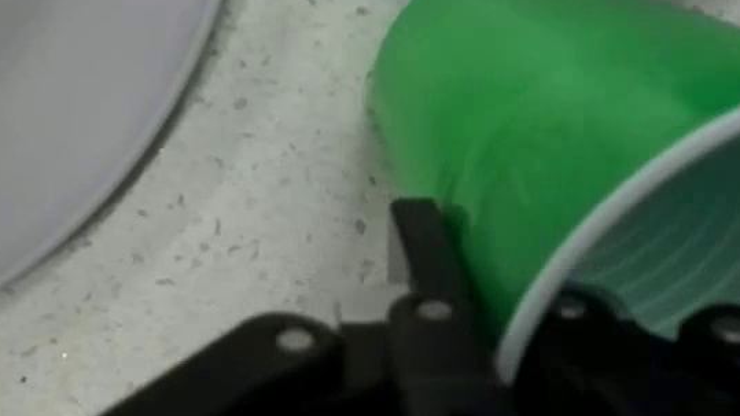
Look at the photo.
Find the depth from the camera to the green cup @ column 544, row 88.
5.9 in
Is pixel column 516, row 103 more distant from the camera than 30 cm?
no
